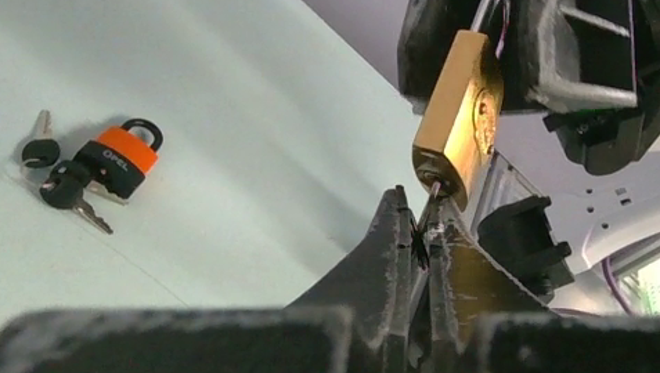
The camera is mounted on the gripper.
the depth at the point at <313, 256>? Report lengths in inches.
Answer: 21.4
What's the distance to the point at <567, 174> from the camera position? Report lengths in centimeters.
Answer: 82.0
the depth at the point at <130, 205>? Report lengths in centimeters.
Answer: 46.9
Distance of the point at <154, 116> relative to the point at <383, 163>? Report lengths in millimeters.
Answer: 259
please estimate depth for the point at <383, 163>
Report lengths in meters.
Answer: 0.677
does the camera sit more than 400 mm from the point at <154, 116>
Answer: yes
